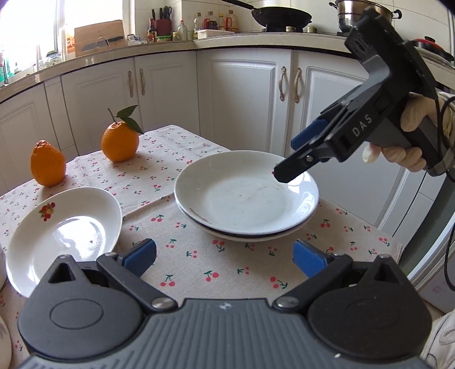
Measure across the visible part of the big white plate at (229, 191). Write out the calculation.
Actual size ≈ 17.1 cm
Edges: (174, 188), (318, 197)
Size in the image = √((318 − 174)² + (197 − 188)²) = 144 px
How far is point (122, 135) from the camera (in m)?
0.37
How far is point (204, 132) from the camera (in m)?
1.32
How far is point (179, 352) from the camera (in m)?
0.04
